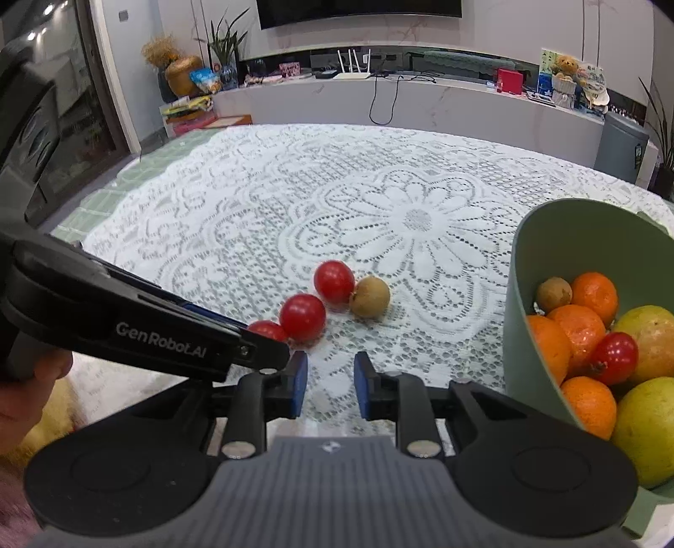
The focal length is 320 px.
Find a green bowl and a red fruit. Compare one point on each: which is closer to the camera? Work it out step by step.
Green bowl: pixel (565, 238), depth ≈ 16.9 cm
Red fruit: pixel (303, 312), depth ≈ 19.6 cm
Depths: 16.9 < 19.6
Answer: green bowl
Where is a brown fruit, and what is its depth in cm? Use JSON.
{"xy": [553, 294], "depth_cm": 16.9}
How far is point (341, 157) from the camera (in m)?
0.413
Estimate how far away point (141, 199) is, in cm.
41.0
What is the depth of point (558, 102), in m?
1.120
